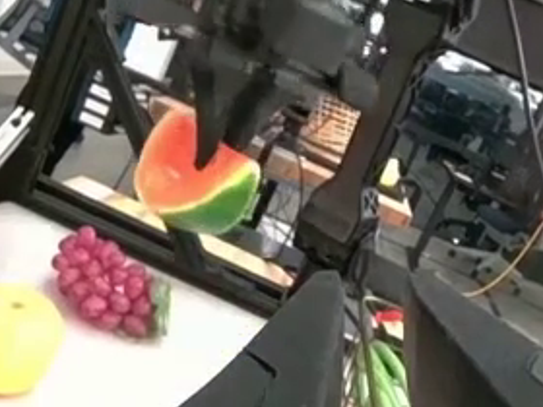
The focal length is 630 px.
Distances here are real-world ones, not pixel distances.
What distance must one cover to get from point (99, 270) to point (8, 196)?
0.22 metres

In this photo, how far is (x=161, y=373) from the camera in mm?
531

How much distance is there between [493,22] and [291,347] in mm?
4926

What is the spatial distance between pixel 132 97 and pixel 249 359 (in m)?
0.67

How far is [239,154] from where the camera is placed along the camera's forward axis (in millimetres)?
421

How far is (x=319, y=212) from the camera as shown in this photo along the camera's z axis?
0.68 meters

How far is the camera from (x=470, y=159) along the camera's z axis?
4635 mm

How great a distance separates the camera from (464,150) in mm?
4650

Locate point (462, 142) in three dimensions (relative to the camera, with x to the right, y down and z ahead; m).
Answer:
(1.448, -0.461, 4.652)

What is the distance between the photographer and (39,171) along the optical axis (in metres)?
0.75

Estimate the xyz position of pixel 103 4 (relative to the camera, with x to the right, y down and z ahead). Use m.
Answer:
(-0.176, -0.211, 0.684)

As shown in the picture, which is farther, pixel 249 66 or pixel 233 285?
pixel 233 285

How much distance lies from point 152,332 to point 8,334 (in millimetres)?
167

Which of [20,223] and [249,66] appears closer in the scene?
[249,66]

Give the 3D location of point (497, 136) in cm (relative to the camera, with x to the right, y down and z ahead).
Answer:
(168.6, -49.8, 455.9)

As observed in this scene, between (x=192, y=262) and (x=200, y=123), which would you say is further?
(x=192, y=262)

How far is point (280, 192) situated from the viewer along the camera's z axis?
68.51 inches

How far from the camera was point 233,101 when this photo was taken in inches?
16.37

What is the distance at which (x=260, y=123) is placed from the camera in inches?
16.87

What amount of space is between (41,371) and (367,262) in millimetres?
355

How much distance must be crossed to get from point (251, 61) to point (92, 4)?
34.4cm
